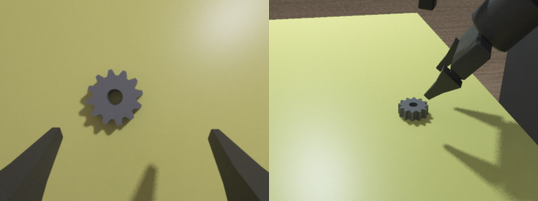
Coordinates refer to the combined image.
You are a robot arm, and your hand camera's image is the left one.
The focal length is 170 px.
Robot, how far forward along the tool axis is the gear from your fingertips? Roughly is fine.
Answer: approx. 5 cm
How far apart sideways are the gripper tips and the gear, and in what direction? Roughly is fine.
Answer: left: 3 cm
